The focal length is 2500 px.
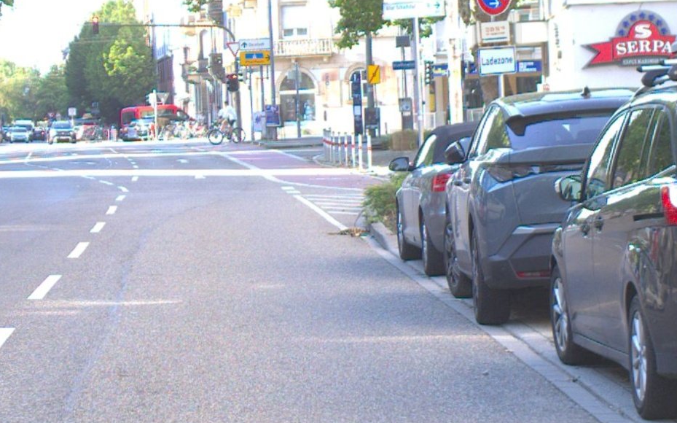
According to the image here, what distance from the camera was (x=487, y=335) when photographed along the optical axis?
57.1 feet

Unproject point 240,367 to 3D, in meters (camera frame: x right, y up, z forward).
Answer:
(-0.59, -0.94, 15.12)

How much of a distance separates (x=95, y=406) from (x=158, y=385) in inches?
41.4

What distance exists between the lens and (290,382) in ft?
47.1

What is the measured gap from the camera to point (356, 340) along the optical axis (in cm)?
1691

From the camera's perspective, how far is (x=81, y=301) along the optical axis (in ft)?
66.1

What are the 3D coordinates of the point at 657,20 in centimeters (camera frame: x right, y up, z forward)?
(711, 422, 5590)

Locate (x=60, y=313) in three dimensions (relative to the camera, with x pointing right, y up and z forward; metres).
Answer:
(-2.13, -0.78, 19.08)

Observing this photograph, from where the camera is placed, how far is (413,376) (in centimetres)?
1470

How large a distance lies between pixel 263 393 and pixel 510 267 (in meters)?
4.04

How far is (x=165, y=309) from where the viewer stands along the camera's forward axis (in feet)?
63.7

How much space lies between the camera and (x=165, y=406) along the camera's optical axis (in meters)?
13.1

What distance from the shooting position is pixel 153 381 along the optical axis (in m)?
14.3

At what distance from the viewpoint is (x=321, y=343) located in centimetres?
1675
